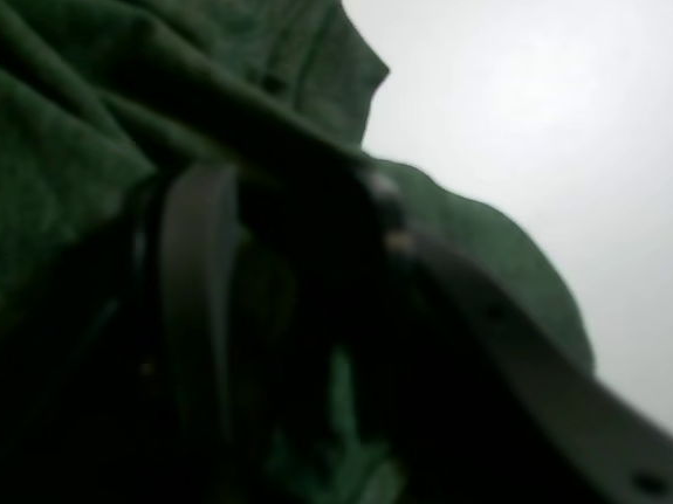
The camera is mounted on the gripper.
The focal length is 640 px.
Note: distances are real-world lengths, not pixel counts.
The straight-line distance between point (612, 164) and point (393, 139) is 6.3 centimetres.
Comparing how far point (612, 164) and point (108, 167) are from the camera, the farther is point (612, 164).
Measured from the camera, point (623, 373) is 17.0 centimetres away.
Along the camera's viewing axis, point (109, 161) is 11.2 centimetres out.
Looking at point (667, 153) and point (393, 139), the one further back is point (667, 153).
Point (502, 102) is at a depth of 16.9 centimetres.
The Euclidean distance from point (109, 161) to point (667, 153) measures 15.0 centimetres.
